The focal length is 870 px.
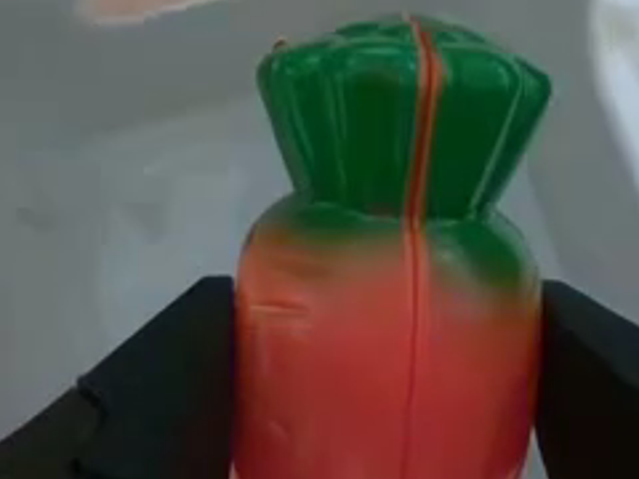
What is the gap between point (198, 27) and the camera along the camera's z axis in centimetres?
17.9

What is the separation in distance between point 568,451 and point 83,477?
57 millimetres

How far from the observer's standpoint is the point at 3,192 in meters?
0.188

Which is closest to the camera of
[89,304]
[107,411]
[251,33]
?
[107,411]

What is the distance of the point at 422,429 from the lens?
0.273 feet

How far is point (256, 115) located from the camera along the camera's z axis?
0.217 meters

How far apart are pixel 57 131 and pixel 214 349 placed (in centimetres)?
12.6

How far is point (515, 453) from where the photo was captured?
9.0 centimetres

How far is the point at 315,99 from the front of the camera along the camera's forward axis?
0.286 feet

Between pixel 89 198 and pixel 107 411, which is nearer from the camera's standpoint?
pixel 107 411

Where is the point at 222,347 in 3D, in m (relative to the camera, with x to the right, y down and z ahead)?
(-0.010, 0.011, 0.089)

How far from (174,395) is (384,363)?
0.020m

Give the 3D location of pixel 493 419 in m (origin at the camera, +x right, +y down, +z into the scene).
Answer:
(0.017, 0.018, 0.086)

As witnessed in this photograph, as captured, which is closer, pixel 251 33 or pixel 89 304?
pixel 251 33

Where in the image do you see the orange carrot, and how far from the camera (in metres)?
(390, 424), 0.083 metres

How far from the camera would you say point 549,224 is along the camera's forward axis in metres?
0.210

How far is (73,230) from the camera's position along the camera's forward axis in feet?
0.695

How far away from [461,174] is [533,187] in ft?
0.430
